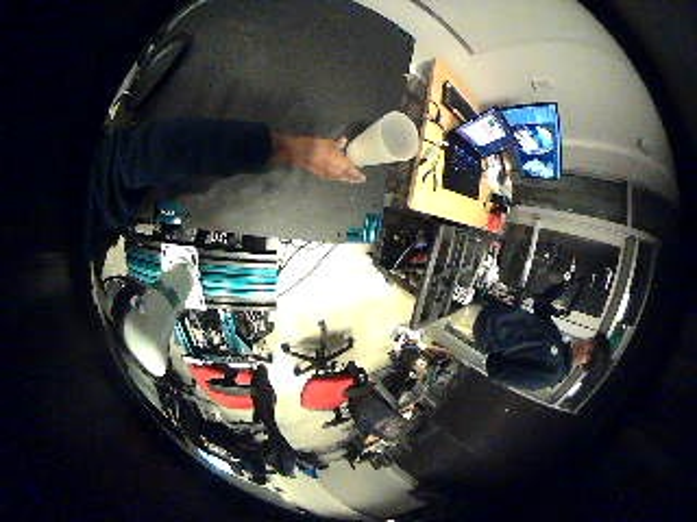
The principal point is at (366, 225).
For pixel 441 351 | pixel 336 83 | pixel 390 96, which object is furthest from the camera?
pixel 441 351

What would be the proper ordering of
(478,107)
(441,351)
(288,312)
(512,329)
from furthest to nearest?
1. (441,351)
2. (288,312)
3. (478,107)
4. (512,329)

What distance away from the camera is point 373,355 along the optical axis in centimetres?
178.5

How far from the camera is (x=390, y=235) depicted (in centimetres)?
128.4

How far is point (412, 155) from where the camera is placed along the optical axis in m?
0.29

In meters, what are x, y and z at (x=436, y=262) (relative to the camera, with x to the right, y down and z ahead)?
(0.216, 0.151, 0.633)

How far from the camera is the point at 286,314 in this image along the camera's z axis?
3.663 feet

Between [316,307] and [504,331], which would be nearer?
[504,331]

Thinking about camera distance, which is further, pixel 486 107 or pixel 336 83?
pixel 486 107

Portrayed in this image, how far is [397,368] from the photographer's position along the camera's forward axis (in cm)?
200.0

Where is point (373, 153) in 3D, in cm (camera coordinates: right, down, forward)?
(-1.7, -13.3, 29.3)

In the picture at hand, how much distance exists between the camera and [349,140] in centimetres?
39.5

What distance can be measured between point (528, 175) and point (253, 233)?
5.758ft

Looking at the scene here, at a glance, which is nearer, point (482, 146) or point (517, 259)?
point (482, 146)

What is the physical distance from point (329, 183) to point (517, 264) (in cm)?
277.5

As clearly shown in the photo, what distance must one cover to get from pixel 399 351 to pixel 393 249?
69.89 inches

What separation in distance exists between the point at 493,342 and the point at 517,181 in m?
2.41

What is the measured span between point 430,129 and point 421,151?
0.346 ft

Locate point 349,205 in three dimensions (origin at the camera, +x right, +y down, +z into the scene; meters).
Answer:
(-0.086, -0.049, 0.424)

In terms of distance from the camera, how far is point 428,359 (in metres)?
1.86

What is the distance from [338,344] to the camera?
145.4 centimetres

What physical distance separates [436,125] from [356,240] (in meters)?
0.54

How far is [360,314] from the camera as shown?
5.072 ft
